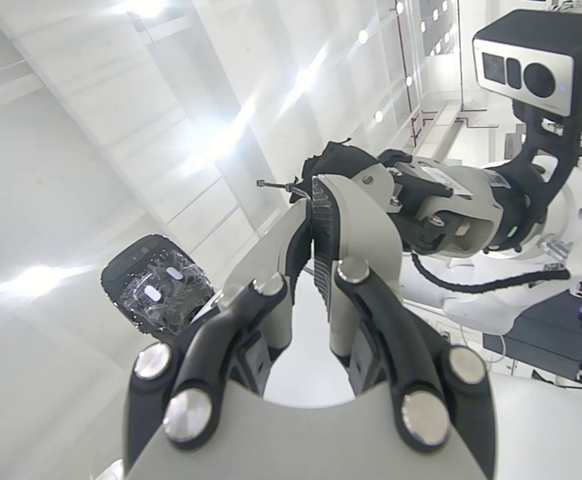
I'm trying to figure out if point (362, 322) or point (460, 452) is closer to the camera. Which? Point (460, 452).
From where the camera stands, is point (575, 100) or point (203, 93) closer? Point (575, 100).
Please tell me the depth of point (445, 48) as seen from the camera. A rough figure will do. Around 6.00m.
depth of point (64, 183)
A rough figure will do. Around 3.44m.
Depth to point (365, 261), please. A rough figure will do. Around 0.10m.
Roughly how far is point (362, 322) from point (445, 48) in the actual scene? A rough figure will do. Around 7.98m.
